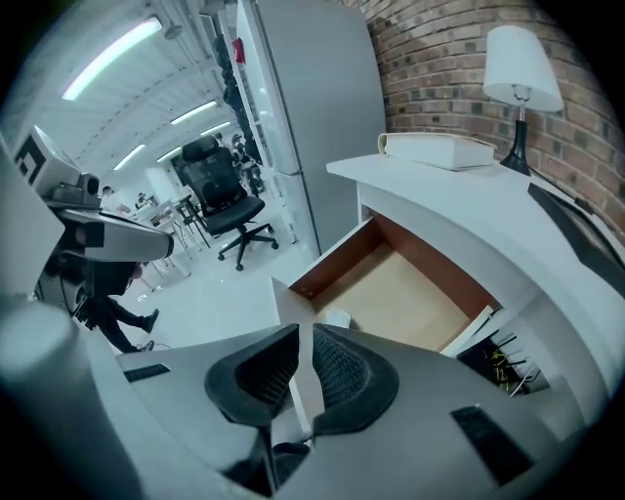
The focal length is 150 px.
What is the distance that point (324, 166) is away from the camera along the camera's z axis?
23.75 inches

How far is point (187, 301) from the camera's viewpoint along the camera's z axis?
109.2cm

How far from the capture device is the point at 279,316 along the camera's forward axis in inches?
10.12

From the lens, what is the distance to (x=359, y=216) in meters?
0.336

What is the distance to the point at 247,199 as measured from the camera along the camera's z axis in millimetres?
1309

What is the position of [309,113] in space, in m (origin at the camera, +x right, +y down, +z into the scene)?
(-0.008, -0.538, 0.455)

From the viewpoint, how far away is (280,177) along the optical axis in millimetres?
792

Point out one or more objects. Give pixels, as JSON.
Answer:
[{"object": "paper", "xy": [337, 319]}]

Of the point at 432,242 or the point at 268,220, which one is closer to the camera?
the point at 432,242

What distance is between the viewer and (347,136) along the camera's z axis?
21.79 inches

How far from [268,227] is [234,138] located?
3461 mm

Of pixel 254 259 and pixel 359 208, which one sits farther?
pixel 254 259

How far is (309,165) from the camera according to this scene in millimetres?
578

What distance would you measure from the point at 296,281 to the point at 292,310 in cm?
7.5

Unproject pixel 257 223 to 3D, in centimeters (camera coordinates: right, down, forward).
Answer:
(-71.3, -37.0, 187.3)

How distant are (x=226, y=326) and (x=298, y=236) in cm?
85.1

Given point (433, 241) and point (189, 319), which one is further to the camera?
point (189, 319)

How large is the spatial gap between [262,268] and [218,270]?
517mm
